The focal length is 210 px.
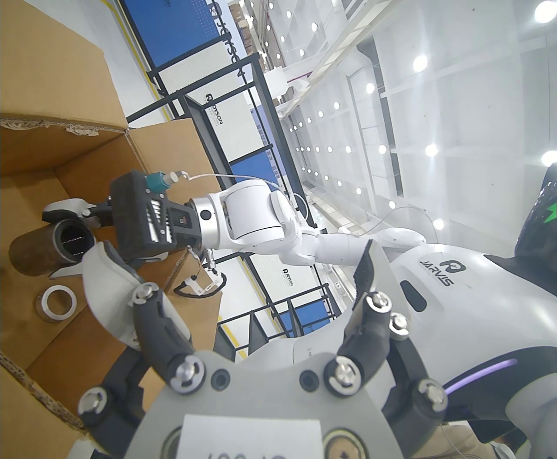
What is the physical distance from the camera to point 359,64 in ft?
14.221

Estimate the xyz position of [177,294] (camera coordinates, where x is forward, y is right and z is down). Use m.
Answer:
(0.303, -0.130, 0.089)

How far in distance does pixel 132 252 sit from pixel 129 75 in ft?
9.154

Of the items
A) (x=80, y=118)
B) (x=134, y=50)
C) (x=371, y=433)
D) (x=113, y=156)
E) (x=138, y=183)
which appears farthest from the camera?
(x=134, y=50)

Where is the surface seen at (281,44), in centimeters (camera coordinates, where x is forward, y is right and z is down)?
(457.8, 35.3, -434.2)

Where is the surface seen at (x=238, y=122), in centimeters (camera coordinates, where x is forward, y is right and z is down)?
(281.2, -38.4, -150.6)

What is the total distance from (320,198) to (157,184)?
6.933 m

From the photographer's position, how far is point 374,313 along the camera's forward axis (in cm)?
7.4

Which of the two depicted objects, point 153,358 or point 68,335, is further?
point 68,335

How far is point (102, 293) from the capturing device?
74mm

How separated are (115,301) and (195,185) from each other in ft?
1.207

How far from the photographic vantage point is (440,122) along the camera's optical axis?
375.5cm

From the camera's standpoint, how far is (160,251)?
173 mm

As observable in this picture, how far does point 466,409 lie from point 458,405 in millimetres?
15

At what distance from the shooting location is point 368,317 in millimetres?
73

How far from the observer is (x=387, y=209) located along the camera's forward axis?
542.7cm

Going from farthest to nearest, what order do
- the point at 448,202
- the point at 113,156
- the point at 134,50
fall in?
the point at 448,202 → the point at 134,50 → the point at 113,156

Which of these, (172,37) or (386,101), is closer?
(172,37)

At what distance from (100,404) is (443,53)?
538.2 centimetres

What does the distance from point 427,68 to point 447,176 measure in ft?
6.786

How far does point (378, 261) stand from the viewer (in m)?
0.105

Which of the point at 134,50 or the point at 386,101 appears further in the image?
the point at 386,101

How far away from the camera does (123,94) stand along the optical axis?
1.821 meters
